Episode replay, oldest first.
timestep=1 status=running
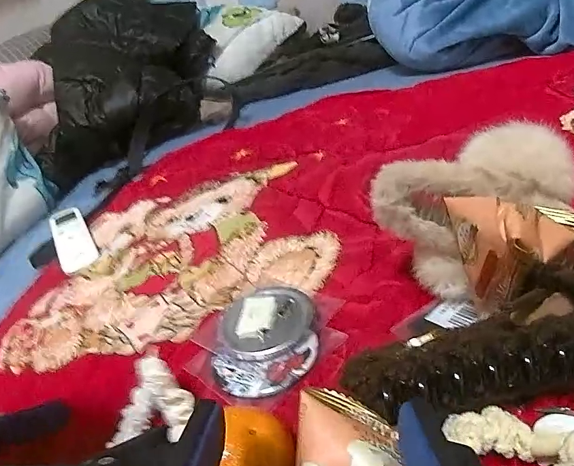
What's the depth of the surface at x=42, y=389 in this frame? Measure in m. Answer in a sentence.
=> It's about 0.249 m away.
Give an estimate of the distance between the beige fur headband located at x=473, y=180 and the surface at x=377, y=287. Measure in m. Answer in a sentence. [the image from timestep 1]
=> That's roughly 0.080 m.
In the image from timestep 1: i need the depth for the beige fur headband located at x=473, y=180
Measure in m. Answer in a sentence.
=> The depth is 0.170 m.
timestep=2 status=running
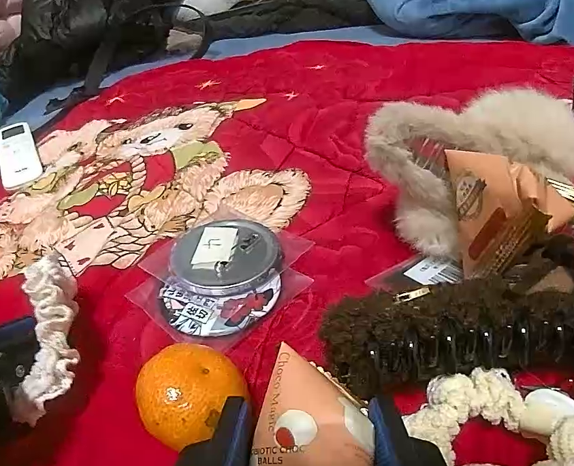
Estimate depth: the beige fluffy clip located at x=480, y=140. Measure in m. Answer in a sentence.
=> I'd estimate 0.157 m.
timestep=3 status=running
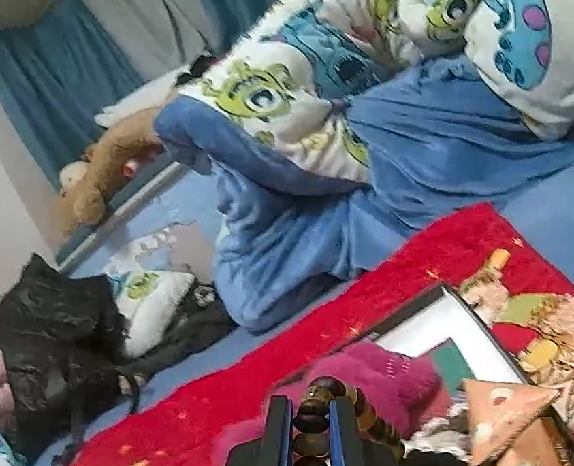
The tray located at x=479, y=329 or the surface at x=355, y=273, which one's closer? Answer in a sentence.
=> The tray located at x=479, y=329 sits closer.
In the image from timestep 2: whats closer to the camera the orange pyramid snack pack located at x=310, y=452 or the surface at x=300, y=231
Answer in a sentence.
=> The nearer one is the orange pyramid snack pack located at x=310, y=452.
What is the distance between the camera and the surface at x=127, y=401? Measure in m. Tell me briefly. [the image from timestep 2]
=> About 0.145 m from the camera.
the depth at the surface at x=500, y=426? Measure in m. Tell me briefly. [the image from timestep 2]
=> Roughly 0.109 m from the viewpoint.
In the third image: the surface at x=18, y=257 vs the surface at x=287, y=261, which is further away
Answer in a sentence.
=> The surface at x=18, y=257 is further.
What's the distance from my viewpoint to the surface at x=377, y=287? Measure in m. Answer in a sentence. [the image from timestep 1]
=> The depth is 0.219 m.
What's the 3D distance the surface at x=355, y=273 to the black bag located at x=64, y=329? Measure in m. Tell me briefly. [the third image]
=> 0.919 m
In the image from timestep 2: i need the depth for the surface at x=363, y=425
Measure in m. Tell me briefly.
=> Looks like 0.098 m.
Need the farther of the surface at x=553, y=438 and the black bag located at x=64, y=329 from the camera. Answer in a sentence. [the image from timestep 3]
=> The more distant is the black bag located at x=64, y=329.
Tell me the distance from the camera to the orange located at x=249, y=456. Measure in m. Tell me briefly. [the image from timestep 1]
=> Close to 0.134 m.
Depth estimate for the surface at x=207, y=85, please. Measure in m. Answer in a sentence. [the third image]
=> The camera is 0.814 m from the surface at x=207, y=85.
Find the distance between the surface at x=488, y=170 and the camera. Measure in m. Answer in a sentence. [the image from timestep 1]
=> That's 0.168 m.
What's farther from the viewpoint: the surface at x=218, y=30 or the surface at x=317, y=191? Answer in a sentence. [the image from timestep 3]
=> The surface at x=218, y=30 is more distant.
